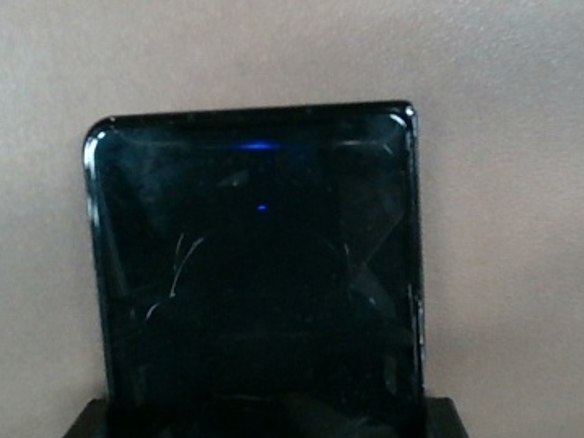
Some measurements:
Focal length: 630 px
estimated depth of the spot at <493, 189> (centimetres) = 14.5
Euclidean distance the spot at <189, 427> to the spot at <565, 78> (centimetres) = 11.6
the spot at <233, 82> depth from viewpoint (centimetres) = 13.8
